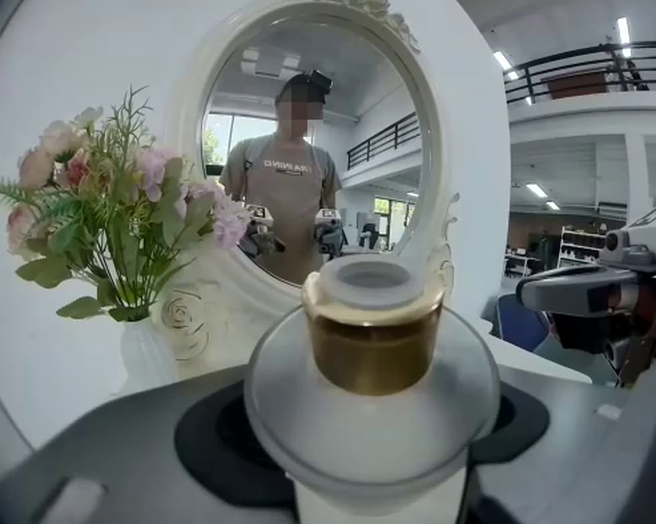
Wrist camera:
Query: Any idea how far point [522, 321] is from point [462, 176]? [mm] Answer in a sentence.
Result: Measured point to point, point [522, 321] and point [462, 176] are 741 millimetres apart.
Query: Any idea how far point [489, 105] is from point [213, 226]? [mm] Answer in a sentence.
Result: Measured point to point, point [489, 105] and point [213, 226] are 960 millimetres apart.
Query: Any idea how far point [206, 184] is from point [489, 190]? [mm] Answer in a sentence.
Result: Measured point to point, point [206, 184] and point [489, 190] are 795 millimetres apart.
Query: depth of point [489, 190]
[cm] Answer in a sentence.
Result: The camera is separated from point [489, 190] by 55.0 centimetres.
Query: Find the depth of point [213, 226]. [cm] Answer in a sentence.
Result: The camera is separated from point [213, 226] by 20.8 centimetres.
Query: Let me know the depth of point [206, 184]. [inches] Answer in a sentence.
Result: The depth of point [206, 184] is 7.8 inches.
